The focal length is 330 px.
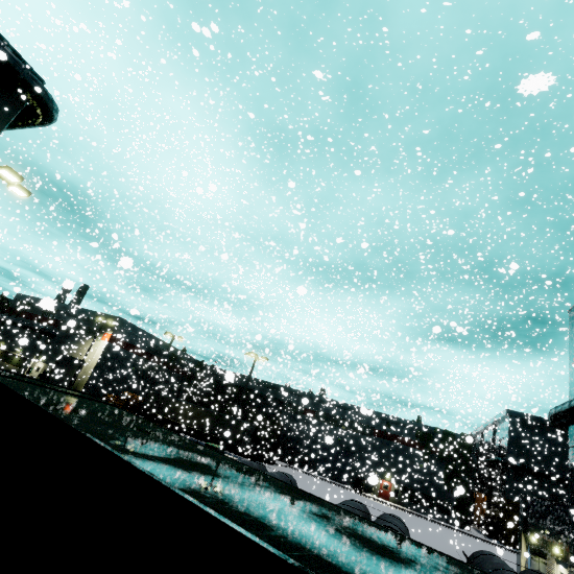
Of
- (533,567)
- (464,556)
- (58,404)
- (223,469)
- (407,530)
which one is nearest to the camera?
(223,469)

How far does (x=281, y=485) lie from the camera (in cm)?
311

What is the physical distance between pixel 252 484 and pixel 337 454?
5161cm

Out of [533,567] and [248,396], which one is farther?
[248,396]

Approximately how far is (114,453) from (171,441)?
159 centimetres

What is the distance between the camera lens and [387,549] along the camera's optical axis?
203 centimetres

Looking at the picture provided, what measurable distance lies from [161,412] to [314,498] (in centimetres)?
4534

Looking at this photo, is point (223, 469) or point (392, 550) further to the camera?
point (223, 469)

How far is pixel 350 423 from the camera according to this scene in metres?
49.5

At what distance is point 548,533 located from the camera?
17.1m

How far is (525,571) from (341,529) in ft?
25.1

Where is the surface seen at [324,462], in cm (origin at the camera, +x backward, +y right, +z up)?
(-4815, 543, -2605)

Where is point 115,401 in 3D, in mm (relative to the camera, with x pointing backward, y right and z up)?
(-36774, -19173, -12844)

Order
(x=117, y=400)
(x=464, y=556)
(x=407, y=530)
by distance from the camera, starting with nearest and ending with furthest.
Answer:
1. (x=407, y=530)
2. (x=464, y=556)
3. (x=117, y=400)

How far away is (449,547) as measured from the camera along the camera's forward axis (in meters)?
25.8

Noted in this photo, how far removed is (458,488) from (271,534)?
6711mm

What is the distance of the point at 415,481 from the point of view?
4343 cm

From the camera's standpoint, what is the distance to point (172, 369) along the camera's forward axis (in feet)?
177

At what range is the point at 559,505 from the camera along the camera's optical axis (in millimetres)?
16435

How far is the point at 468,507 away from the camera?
40.3 m

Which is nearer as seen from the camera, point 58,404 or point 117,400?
point 58,404

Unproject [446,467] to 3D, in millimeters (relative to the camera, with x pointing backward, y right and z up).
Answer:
(-43166, 21043, -23942)

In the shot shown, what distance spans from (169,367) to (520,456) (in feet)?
167
